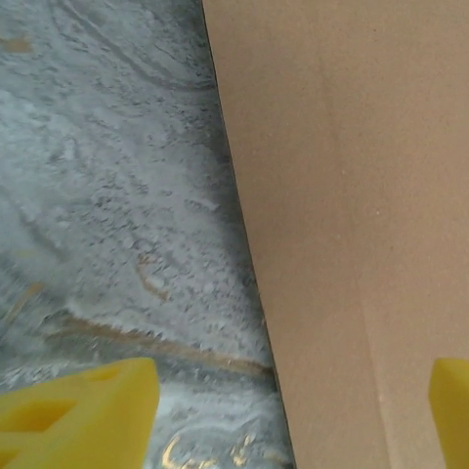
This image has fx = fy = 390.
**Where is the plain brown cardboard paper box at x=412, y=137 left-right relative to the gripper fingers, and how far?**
Maybe 0.051 metres right.

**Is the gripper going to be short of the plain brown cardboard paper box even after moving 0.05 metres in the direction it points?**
yes

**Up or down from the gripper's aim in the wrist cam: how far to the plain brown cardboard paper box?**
The plain brown cardboard paper box is 0.039 metres up.

